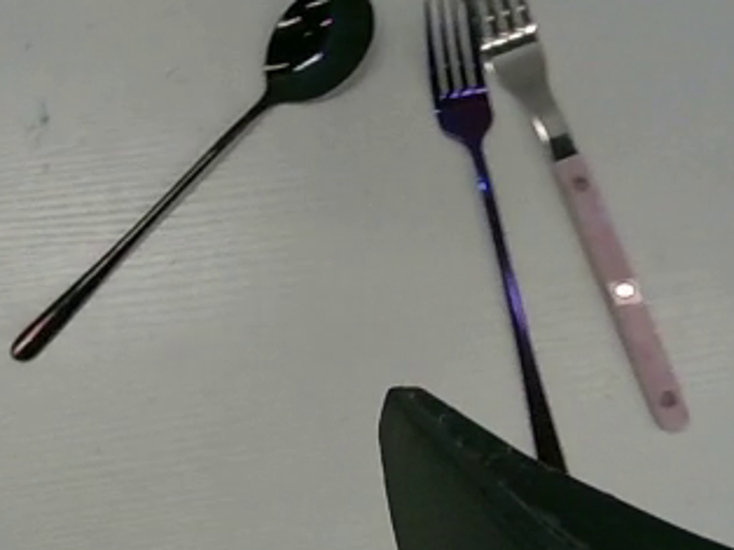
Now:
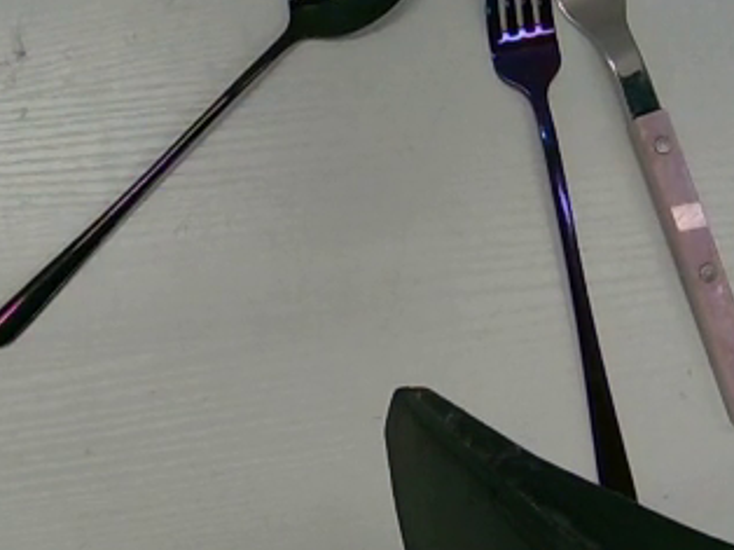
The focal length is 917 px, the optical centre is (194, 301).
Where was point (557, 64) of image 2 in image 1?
[489, 118]
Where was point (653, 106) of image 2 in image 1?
[571, 151]
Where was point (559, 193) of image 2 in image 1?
[496, 226]
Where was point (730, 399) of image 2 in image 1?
[651, 400]
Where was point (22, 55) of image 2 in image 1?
[45, 121]
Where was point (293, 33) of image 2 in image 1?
[268, 99]
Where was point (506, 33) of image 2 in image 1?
[446, 93]
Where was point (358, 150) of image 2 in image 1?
[324, 194]
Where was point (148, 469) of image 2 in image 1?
[148, 464]
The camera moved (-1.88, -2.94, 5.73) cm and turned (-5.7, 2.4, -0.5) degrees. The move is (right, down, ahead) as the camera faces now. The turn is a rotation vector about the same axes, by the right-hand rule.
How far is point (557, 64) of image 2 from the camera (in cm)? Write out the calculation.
In image 1: (489, 118)
Lens distortion: small
With the camera's turn undone = (489, 118) rotated by (5.7, -2.4, 0.5) degrees = (456, 26)
Disparity in x = 456 - 557 = -101 px
Pixels from centre = 456 - 194 = 262 px
Depth = (focal length × move right - pixels from centre × move ahead) / disparity = (917 × (-1.88) - 262 × 5.73) / (-101) = (-1723.96 - 1501.26) / (-101) = -3225.22 / (-101) = 31.9 cm
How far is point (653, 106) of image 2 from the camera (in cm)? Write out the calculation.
In image 1: (571, 151)
Lens distortion: small
With the camera's turn undone = (571, 151) rotated by (5.7, -2.4, 0.5) degrees = (536, 62)
Disparity in x = 536 - 653 = -117 px
Pixels from centre = 536 - 194 = 342 px
Depth = (focal length × move right - pixels from centre × move ahead) / disparity = (917 × (-1.88) - 342 × 5.73) / (-117) = (-1723.96 - 1959.66) / (-117) = -3683.62 / (-117) = 31.5 cm
